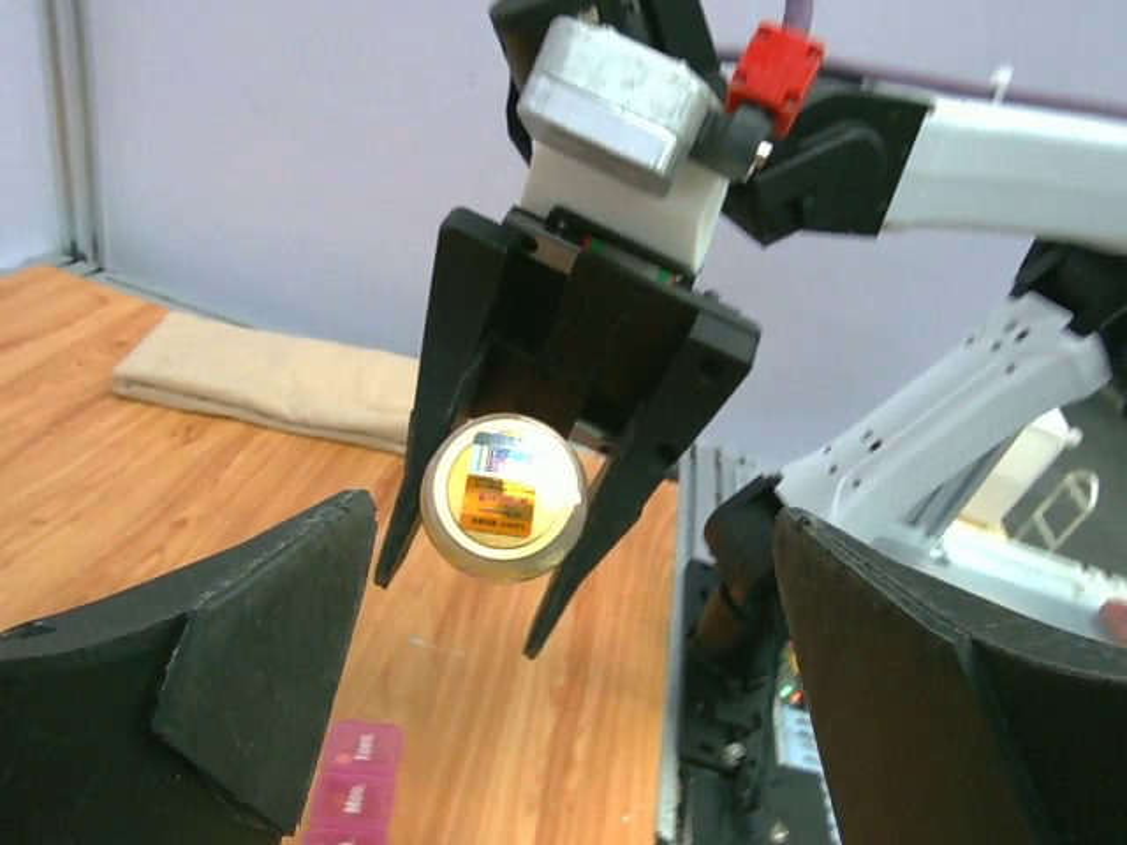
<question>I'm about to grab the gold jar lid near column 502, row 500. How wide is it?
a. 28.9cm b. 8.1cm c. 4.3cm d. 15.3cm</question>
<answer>c.</answer>
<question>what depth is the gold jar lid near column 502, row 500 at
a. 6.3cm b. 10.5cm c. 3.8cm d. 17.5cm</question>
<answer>d.</answer>
